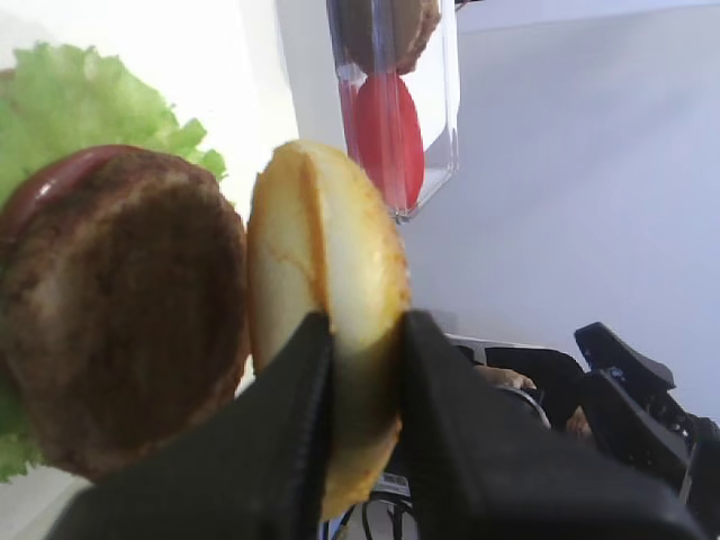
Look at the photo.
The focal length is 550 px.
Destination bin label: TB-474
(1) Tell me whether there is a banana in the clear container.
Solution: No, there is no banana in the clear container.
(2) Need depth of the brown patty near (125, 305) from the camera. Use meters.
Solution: 0.133 meters
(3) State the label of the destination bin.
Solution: TB-474
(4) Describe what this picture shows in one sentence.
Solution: A dark gripper reaches toward a yellowish bun beside a brown patty and green lettuce on a white surface, with a clear container and dark equipment in the background.
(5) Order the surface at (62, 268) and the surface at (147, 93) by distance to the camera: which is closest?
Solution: the surface at (62, 268)
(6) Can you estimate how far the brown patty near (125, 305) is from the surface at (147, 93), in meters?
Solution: 0.069 meters
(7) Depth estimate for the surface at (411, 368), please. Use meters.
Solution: 0.100 meters
